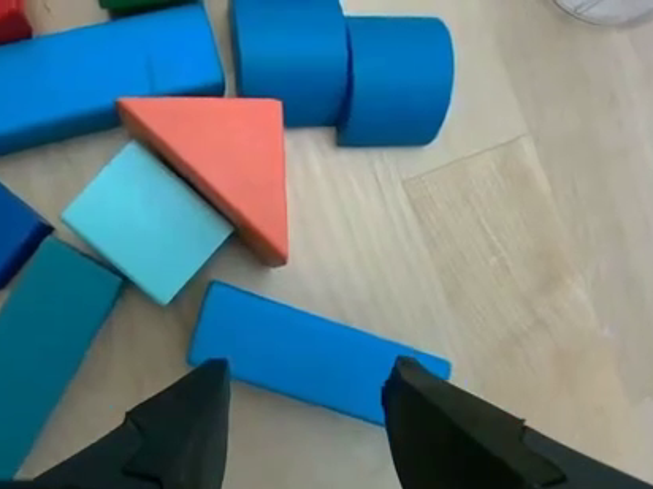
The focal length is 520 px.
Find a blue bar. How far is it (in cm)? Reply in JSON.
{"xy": [319, 355], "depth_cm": 14.6}
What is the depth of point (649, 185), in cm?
17.5
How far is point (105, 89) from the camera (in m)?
0.139
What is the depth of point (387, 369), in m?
0.149
